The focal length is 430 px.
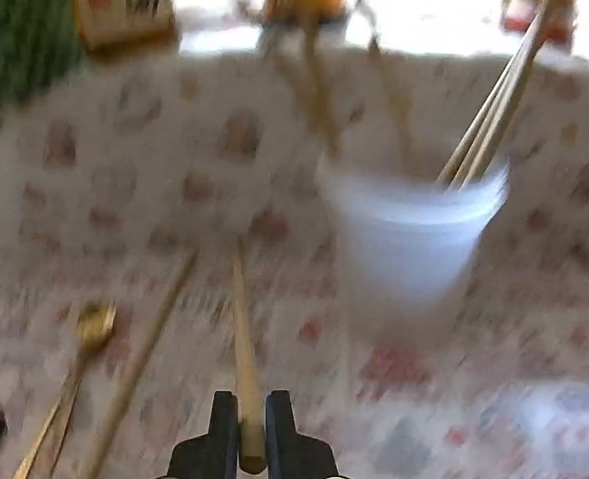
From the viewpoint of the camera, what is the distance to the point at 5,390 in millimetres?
214

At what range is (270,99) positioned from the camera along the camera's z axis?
26.4 cm

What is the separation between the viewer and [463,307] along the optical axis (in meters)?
0.261

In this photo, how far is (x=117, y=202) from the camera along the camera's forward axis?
1.003 feet

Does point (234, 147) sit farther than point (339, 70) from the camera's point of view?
Yes

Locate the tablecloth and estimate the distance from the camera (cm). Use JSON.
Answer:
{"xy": [567, 451], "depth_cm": 16.7}

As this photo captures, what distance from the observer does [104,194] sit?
0.301 m

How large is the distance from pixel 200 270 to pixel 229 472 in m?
0.236

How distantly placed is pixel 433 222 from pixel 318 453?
0.397 feet

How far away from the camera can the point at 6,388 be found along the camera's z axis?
215 millimetres

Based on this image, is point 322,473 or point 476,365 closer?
point 322,473

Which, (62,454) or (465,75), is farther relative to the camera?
(465,75)

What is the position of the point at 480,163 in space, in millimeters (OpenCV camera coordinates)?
(97, -42, 209)

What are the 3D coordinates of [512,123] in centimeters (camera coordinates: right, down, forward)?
(14.8, -8.2, 26.0)

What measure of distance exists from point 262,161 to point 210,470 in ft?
0.763

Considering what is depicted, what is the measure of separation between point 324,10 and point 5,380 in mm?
323

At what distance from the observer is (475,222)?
184mm

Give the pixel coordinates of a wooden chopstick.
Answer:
(246, 352)

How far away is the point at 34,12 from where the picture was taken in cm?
23.0
